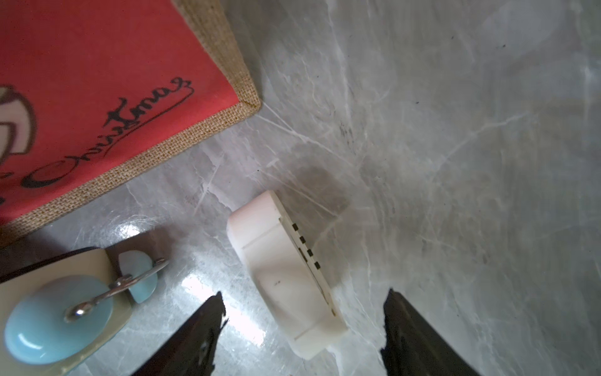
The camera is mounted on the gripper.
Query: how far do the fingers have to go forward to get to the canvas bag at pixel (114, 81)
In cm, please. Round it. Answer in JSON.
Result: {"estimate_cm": 4}
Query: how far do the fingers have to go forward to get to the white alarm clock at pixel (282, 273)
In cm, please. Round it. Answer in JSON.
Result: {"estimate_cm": 2}
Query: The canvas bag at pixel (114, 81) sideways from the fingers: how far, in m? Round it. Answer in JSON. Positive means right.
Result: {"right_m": -0.08}
